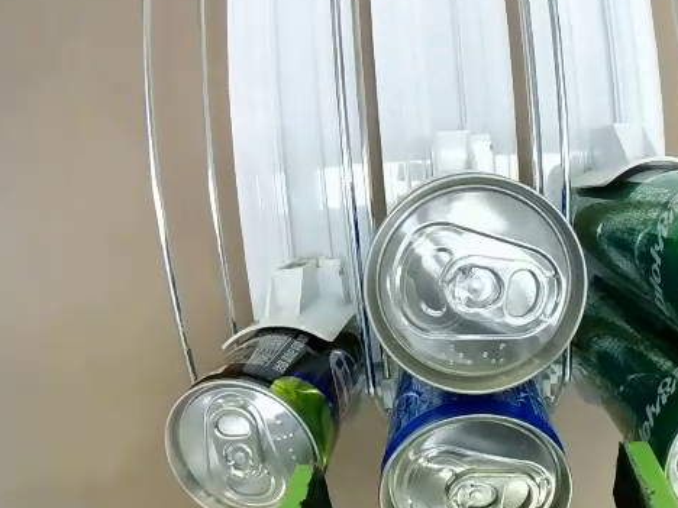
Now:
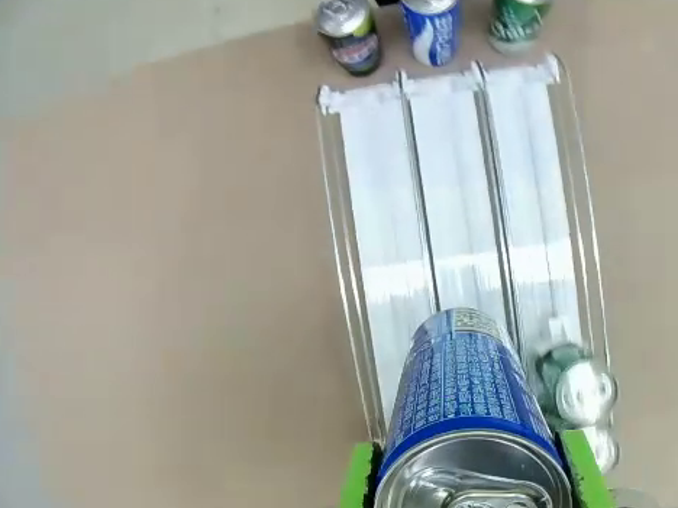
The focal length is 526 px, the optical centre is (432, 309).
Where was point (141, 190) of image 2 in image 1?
out of view
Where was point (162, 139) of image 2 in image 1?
out of view
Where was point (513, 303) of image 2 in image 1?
[532, 98]
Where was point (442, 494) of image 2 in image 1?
moved
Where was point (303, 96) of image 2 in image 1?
out of view
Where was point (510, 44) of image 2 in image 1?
out of view
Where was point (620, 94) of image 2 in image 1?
out of view
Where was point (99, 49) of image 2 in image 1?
out of view
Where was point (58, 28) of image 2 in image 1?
out of view
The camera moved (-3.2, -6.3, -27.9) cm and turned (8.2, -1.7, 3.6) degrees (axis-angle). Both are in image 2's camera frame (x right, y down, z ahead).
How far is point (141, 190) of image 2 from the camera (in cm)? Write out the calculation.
Match in image 1: out of view, so can't triangulate
Estimated depth ≈ 52.0 cm
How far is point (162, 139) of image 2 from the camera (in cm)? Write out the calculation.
Match in image 1: out of view, so can't triangulate
Estimated depth ≈ 51.2 cm
